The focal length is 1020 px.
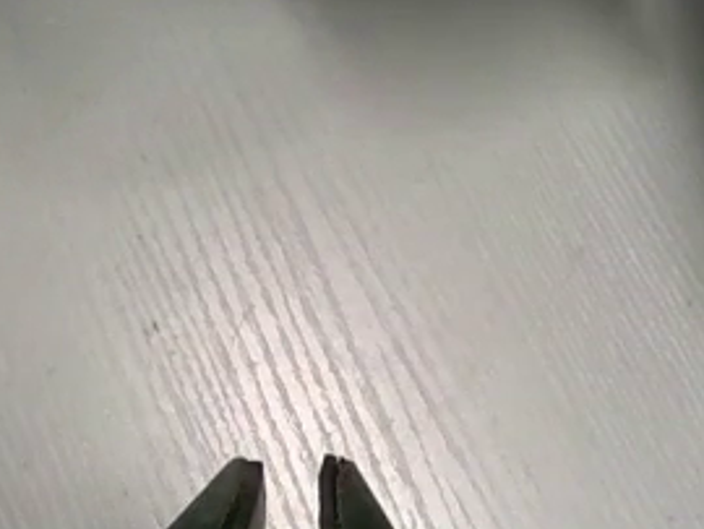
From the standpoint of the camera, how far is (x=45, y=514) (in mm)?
240

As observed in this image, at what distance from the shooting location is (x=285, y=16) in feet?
0.96

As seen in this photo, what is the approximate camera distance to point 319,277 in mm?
270

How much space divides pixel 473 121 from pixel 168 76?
8.5 cm

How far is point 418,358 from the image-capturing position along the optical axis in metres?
0.27

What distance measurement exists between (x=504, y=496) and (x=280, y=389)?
0.06 metres

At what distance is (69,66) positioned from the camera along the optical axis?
0.28 meters

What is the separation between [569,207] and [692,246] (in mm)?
37

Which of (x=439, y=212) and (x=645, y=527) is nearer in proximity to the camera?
(x=645, y=527)

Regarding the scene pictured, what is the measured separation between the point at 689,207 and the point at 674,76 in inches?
1.59

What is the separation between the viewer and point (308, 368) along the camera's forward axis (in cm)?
26.2

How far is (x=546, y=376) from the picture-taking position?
0.27 metres

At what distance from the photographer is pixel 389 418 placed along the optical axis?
0.26m

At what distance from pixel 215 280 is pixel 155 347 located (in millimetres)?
24

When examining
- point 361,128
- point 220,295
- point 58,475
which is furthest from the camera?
point 361,128

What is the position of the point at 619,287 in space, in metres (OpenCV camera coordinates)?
(0.073, 0.007, 0.282)

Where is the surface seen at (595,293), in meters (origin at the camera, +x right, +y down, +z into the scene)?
(0.066, 0.008, 0.280)

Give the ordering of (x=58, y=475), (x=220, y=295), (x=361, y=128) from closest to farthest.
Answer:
(x=58, y=475) < (x=220, y=295) < (x=361, y=128)

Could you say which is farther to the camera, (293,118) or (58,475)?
(293,118)

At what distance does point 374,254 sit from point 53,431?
0.310ft

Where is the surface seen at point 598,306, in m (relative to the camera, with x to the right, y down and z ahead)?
(0.067, 0.012, 0.279)

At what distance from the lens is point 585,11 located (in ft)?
1.01
